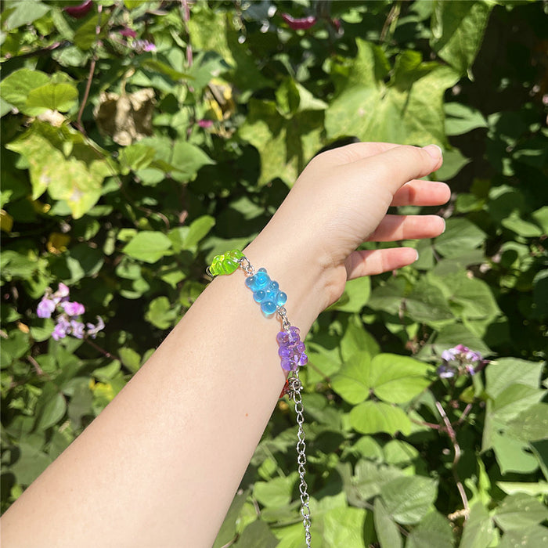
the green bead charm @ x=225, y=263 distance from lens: 33 centimetres
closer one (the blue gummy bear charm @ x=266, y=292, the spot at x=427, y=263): the blue gummy bear charm @ x=266, y=292
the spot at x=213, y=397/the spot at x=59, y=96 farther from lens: the spot at x=59, y=96
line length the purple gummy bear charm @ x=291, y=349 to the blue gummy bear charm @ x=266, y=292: 3 centimetres
